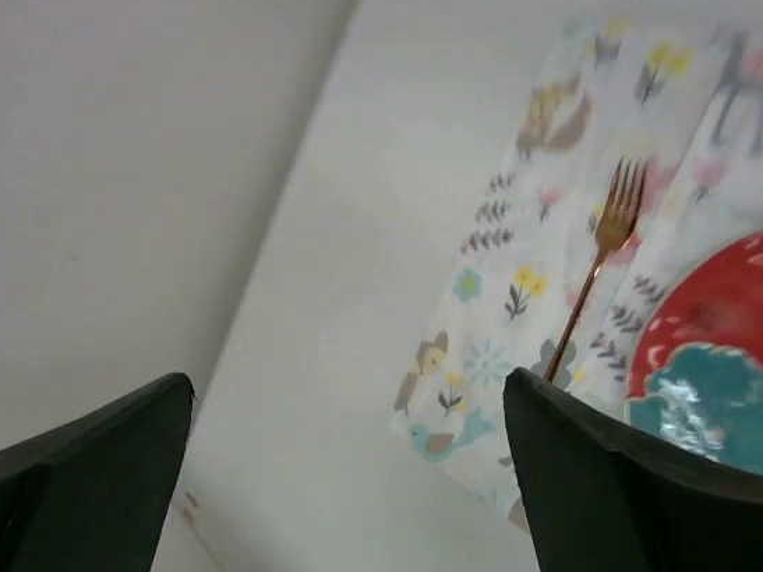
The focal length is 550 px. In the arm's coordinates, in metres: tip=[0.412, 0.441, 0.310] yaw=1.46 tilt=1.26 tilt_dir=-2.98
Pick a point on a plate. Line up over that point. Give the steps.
Plate: at (717, 388)
Going straight down, the gripper lands at: (634, 428)
Error right in the image ≈ 0.051 m
Error up in the image ≈ 0.019 m
Image right, in the arm's axes = (cos(yaw), sin(yaw)) = (cos(1.46), sin(1.46)) = (0.111, 0.994)
Image up, in the arm's axes = (-sin(yaw), cos(yaw)) = (-0.994, 0.111)
Move = error right × image right + error up × image up = 0.051 × (0.111, 0.994) + 0.019 × (-0.994, 0.111) = (-0.013, 0.053) m
Target = tip + move = (0.412, 0.441) + (-0.013, 0.053) = (0.399, 0.494) m
Distance to move = √((-0.013)² + 0.053²) = 0.055 m
Lined up before moving (within 0.02 m)? 0.055 ≥ 0.02, so no
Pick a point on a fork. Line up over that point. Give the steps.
Fork: at (618, 221)
Going straight down, the gripper lands at: (634, 428)
Error right in the image ≈ 0.012 m (as if seen from straight overhead; perspective puts the point's pixel left of the landing spot)
Error up in the image ≈ 0.135 m
Image right, in the arm's axes = (cos(yaw), sin(yaw)) = (cos(1.46), sin(1.46)) = (0.111, 0.994)
Image up, in the arm's axes = (-sin(yaw), cos(yaw)) = (-0.994, 0.111)
Move = error right × image right + error up × image up = 0.012 × (0.111, 0.994) + 0.135 × (-0.994, 0.111) = (-0.133, 0.027) m
Target = tip + move = (0.412, 0.441) + (-0.133, 0.027) = (0.279, 0.468) m
Distance to move = √((-0.133)² + 0.027²) = 0.136 m
Lined up before moving (within 0.02 m)? 0.136 ≥ 0.02, so no
